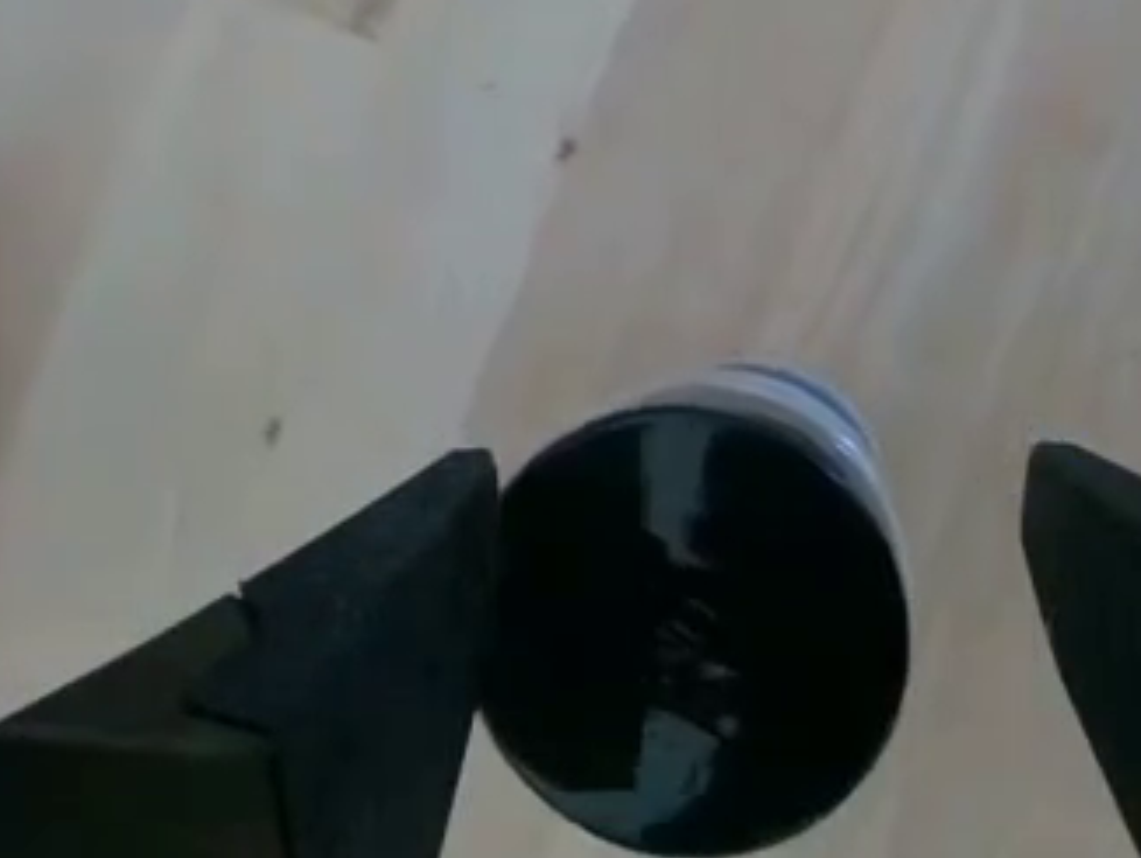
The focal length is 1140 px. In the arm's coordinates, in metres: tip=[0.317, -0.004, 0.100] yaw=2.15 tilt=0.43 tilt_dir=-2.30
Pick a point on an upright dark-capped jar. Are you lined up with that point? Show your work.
Upright dark-capped jar: pixel (694, 600)
Spot straight below the gripper: (757, 478)
Offset right in the image ≈ -0.006 m
Offset up in the image ≈ -0.013 m
Image right, in the arm's axes = (cos(yaw), sin(yaw)) = (cos(2.15), sin(2.15)) = (-0.547, 0.837)
Image up, in the arm's axes = (-sin(yaw), cos(yaw)) = (-0.837, -0.547)
Move = offset right · image right + offset up · image up = -0.006 · (-0.547, 0.837) + (-0.013) · (-0.837, -0.547) = (0.014, 0.002) m
Target = tip + move = (0.317, -0.004) + (0.014, 0.002) = (0.331, -0.002) m
Distance to move = √(0.014² + 0.002²) = 0.014 m
Lined up (within 0.02 m)? 0.014 < 0.02, so yes
